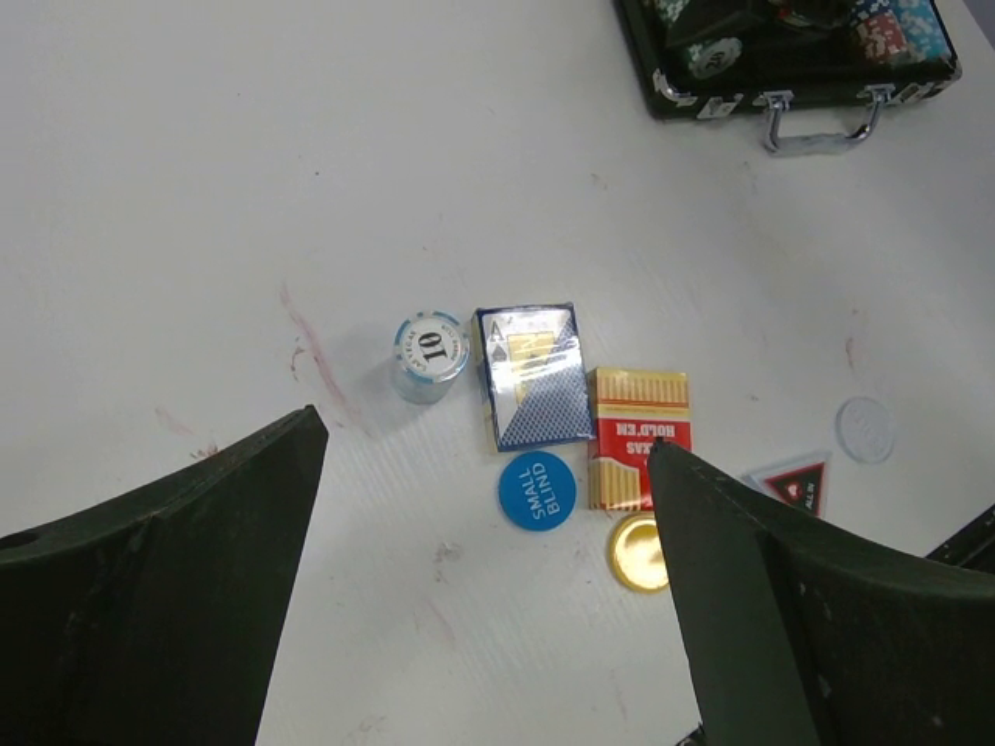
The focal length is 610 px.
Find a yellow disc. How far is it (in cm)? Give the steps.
Location: (633, 550)
Opposite edges: (627, 518), (644, 590)
Apparent size = sqrt((644 - 627)^2 + (590 - 518)^2) = 74 px
Real size: about 4.7 cm
Distance from the camera = focal length * real size / apparent size = 610 * 4.7 / 74 = 38.7 cm
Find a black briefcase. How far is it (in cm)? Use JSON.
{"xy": [712, 58], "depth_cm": 44.1}
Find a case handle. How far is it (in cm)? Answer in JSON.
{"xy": [779, 100], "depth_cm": 47.0}
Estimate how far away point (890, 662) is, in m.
0.06
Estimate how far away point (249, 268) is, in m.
0.38
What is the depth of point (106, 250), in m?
0.36
